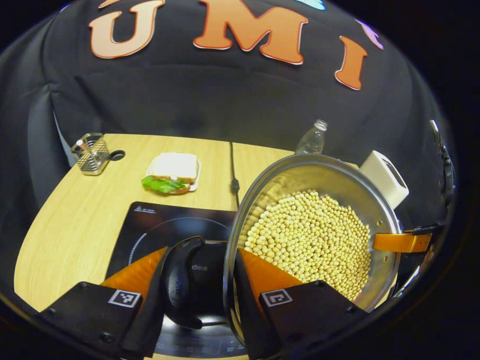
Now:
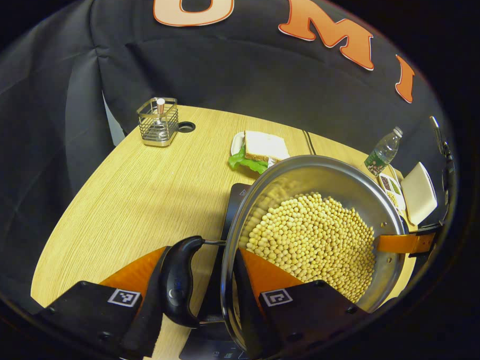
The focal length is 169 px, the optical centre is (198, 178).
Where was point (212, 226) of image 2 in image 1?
hidden
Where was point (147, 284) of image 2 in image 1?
on the gripper
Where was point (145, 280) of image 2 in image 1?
on the gripper
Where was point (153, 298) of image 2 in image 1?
on the gripper
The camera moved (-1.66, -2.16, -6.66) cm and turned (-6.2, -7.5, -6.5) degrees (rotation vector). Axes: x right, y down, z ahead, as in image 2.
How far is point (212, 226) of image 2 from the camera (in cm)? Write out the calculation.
Match in image 1: hidden, so can't triangulate
Depth ≈ 27.9 cm
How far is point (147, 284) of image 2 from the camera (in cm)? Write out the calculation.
Match in image 1: it moves with the camera, so can't triangulate
Depth ≈ 8.3 cm
